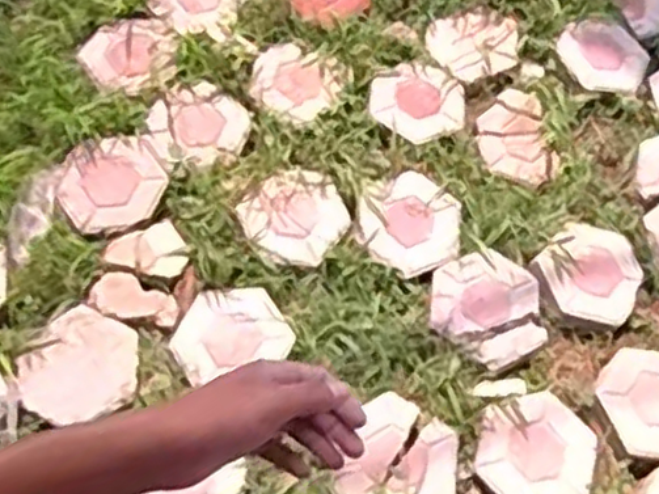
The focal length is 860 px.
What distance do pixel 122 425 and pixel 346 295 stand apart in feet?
3.658

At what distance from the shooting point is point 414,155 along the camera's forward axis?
170.6cm

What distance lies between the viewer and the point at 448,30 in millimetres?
1860

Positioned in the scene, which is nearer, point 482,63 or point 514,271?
point 514,271

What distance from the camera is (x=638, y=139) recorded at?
70.36 inches

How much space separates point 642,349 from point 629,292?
0.365ft

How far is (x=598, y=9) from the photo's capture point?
1877 mm

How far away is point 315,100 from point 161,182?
0.360 m

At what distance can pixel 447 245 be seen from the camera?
1.649m

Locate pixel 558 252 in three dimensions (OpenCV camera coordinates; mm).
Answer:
(445, 9, 1649)

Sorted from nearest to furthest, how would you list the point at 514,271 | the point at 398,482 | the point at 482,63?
the point at 398,482
the point at 514,271
the point at 482,63

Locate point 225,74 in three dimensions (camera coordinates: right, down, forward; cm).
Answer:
(-21.3, -35.8, 175.6)

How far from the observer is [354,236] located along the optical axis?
1.648m

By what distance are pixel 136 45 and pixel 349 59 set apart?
44.0 cm

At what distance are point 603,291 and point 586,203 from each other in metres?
0.197

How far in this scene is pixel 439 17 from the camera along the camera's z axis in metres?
1.867

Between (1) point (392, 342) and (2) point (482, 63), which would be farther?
(2) point (482, 63)

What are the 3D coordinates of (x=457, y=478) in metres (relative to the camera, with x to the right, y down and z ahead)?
(0.225, 0.402, 1.509)

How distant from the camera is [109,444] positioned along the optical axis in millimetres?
500

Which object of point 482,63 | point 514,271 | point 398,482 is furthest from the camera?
point 482,63

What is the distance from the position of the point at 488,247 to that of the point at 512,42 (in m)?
0.510

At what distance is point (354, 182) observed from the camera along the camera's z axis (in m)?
1.689
